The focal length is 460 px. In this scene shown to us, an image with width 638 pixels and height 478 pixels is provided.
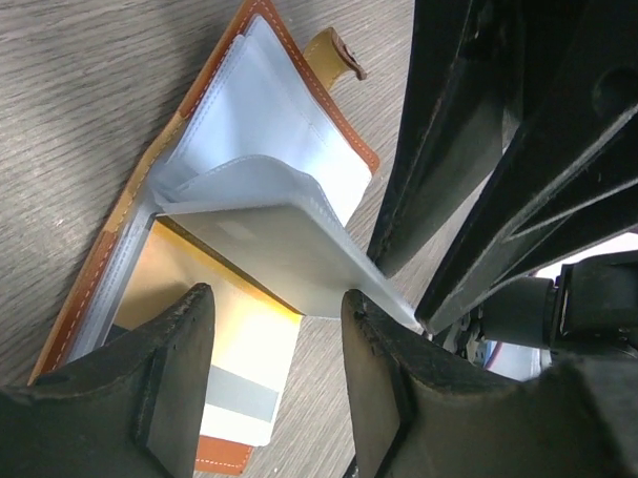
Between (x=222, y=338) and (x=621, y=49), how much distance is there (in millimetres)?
132

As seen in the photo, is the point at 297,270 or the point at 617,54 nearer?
the point at 617,54

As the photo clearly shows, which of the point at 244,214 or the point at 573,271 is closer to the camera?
the point at 244,214

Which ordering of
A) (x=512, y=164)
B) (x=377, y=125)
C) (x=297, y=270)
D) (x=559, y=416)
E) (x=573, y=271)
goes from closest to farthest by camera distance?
(x=559, y=416) → (x=512, y=164) → (x=297, y=270) → (x=377, y=125) → (x=573, y=271)

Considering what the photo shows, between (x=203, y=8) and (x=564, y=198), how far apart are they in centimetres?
12.9

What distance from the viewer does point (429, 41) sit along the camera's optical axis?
0.123 metres

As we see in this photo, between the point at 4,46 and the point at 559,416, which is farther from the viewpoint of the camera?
the point at 4,46

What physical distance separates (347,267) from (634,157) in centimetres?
8.1

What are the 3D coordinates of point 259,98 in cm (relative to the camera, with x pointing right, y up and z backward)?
(-2.2, 5.0, -16.1)

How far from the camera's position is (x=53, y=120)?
114 millimetres

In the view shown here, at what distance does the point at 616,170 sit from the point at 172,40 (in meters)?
0.136

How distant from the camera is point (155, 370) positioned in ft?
0.263

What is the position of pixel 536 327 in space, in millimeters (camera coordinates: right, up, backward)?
(179, -73, -389)

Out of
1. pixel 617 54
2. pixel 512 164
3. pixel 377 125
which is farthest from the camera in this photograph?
pixel 377 125

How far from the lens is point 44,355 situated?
111 mm

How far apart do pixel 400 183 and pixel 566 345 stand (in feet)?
1.003

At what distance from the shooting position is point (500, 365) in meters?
0.508

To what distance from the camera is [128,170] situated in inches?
5.28

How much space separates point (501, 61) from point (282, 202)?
7.9cm

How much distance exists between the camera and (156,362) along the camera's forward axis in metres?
0.082

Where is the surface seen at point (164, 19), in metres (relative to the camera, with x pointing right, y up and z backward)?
(-0.050, 0.070, -0.142)

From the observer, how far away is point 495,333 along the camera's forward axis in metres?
0.414

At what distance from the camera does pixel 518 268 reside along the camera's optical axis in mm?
145
